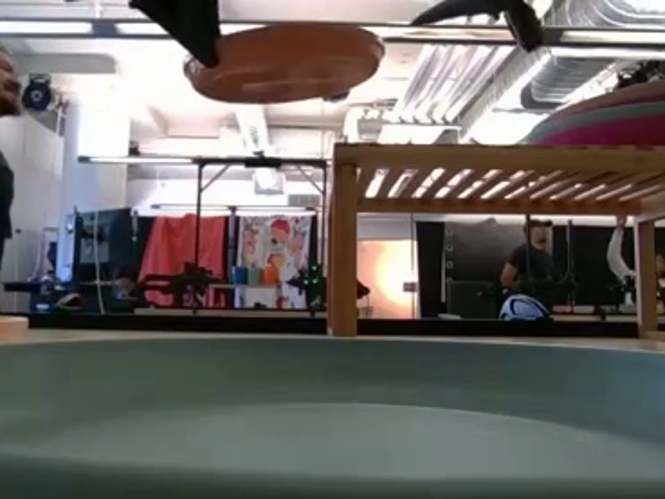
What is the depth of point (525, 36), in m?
0.525
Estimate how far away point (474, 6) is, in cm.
52.0
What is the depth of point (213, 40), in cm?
47.0
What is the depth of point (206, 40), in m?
0.465
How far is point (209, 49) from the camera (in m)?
0.470
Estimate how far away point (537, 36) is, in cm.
52.4
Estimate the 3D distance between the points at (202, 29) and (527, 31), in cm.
28.5
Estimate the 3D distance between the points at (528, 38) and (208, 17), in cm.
28.3
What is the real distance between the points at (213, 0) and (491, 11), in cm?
24.2
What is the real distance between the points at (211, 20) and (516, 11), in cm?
27.9
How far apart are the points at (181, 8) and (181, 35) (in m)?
0.021
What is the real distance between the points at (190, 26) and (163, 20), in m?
0.025
